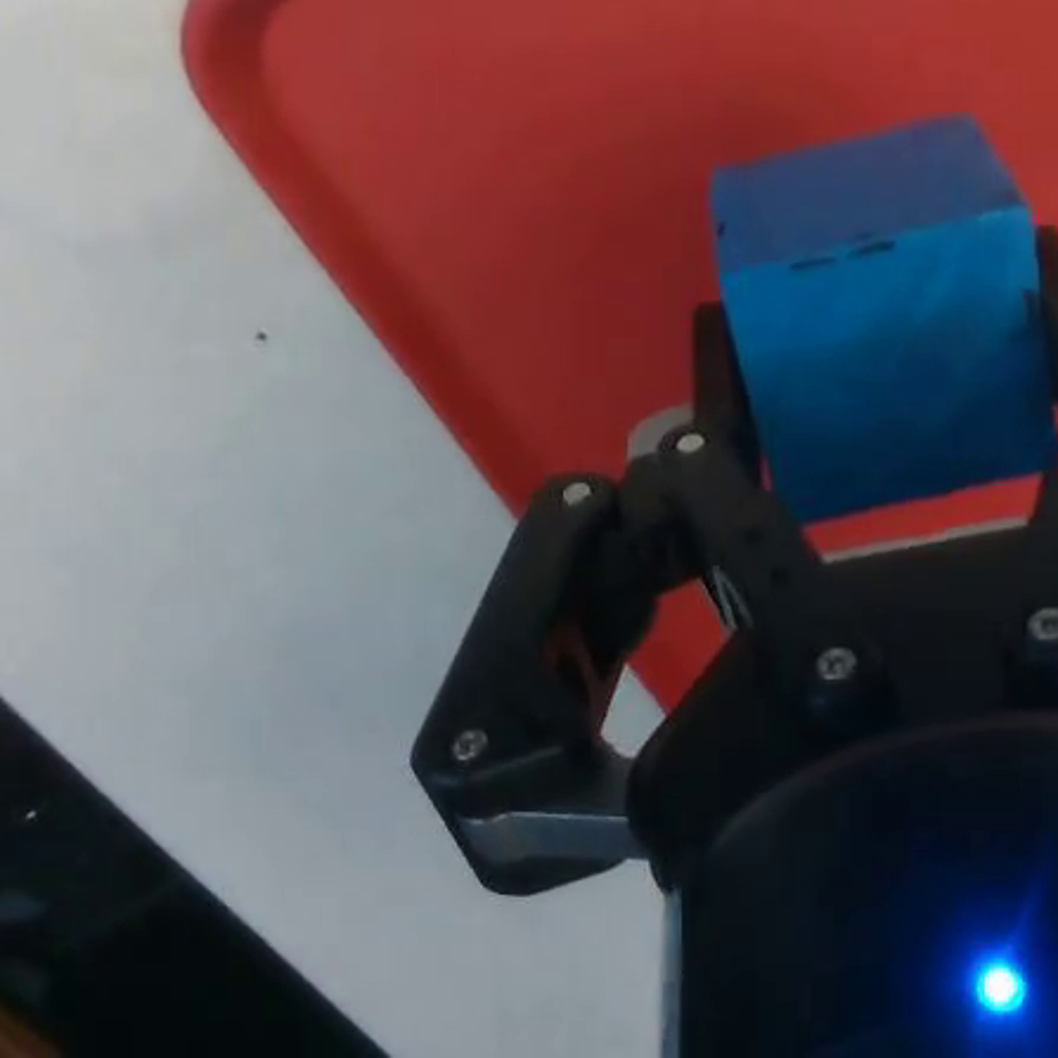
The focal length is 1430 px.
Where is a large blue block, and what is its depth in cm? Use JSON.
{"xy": [857, 429], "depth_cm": 21.8}
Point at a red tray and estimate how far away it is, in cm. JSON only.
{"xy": [484, 112], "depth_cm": 35.6}
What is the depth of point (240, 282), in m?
0.389
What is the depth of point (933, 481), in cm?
22.3
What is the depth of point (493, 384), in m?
0.404
